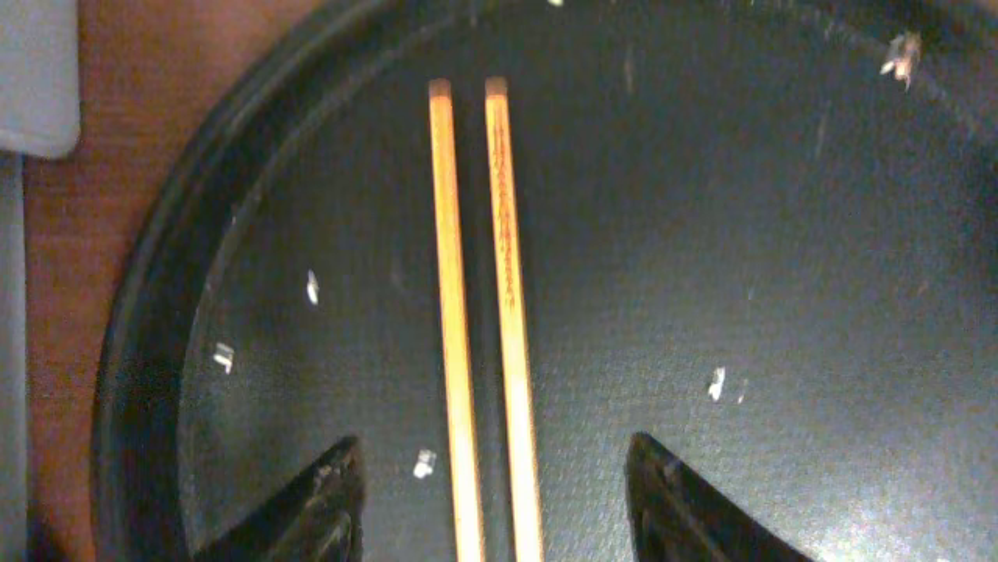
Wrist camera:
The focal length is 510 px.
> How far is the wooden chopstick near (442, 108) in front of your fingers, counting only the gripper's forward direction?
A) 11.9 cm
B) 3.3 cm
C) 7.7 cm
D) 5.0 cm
A
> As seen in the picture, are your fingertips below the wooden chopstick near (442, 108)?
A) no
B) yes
B
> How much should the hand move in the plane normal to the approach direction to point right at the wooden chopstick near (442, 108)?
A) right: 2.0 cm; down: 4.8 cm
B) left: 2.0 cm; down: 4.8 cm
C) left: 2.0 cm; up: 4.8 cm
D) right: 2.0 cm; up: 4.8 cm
C
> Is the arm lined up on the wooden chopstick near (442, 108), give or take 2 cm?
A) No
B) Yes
A
